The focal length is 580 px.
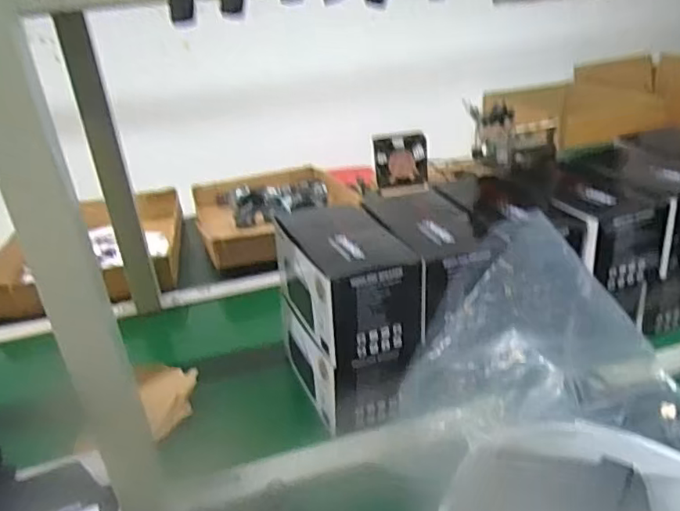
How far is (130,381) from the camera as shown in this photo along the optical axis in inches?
20.74

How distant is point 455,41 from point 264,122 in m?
0.766

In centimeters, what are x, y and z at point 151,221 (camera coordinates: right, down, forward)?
(-43.4, -7.8, 134.0)

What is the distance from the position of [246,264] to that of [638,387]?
0.661 metres

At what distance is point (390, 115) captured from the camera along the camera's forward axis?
202.6cm

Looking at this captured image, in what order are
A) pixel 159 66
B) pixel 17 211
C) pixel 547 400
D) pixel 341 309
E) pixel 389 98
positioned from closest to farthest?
pixel 17 211, pixel 547 400, pixel 341 309, pixel 159 66, pixel 389 98

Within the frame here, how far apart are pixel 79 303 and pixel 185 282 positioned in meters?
0.804

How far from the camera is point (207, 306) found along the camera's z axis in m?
1.047

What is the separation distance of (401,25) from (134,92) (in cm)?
94.8

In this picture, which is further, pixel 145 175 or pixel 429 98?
pixel 429 98

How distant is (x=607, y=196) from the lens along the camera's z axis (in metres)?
0.700

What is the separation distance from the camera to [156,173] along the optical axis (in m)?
1.527

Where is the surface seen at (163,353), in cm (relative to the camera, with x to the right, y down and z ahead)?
(-31.6, 17.5, 102.8)

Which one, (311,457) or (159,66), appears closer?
(311,457)

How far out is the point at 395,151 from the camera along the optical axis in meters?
1.411

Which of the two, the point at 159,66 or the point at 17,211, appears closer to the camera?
the point at 17,211

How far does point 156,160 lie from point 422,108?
0.954 m

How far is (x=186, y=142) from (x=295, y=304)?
105.6 cm

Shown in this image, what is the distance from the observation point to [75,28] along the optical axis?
0.787m

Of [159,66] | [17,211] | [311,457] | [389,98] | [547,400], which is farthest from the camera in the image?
[389,98]

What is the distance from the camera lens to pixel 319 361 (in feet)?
2.097

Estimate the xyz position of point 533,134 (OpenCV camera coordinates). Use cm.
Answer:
(46.9, -29.1, 142.2)

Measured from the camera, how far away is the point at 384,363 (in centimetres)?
62.4
